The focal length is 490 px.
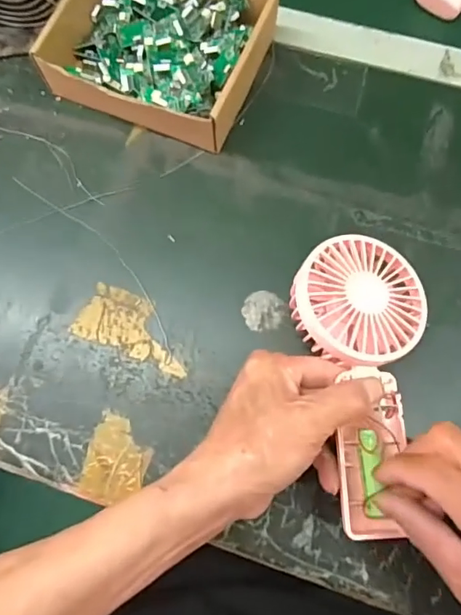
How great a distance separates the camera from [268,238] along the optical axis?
387 mm

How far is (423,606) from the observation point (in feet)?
1.10

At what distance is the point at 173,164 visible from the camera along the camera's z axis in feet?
1.32

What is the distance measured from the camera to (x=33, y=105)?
41.4 centimetres

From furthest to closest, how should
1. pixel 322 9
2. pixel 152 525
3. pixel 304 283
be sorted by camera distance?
pixel 322 9
pixel 304 283
pixel 152 525

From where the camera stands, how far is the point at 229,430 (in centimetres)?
28.9

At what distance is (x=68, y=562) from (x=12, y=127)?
0.34 metres

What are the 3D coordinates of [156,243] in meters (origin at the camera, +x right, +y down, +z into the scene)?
(-0.058, -0.051, 0.383)

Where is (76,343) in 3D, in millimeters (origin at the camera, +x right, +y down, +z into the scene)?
(-115, 26, 372)

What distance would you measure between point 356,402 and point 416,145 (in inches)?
9.26

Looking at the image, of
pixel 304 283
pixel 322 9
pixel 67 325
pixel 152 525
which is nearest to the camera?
pixel 152 525

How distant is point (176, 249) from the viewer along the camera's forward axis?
15.08 inches

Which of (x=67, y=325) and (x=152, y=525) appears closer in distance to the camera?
(x=152, y=525)

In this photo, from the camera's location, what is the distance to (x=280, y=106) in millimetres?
411

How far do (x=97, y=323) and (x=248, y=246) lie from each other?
0.13 metres

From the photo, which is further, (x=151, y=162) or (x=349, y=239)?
(x=151, y=162)

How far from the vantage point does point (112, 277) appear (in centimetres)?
38.0

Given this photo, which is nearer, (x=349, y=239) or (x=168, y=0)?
(x=349, y=239)

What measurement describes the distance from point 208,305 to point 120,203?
112 millimetres

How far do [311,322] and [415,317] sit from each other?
0.07 metres

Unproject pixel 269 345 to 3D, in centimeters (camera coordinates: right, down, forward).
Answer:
(2.9, 2.7, 37.3)

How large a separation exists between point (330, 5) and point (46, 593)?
0.79m

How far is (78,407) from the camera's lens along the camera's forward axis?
1.184 ft
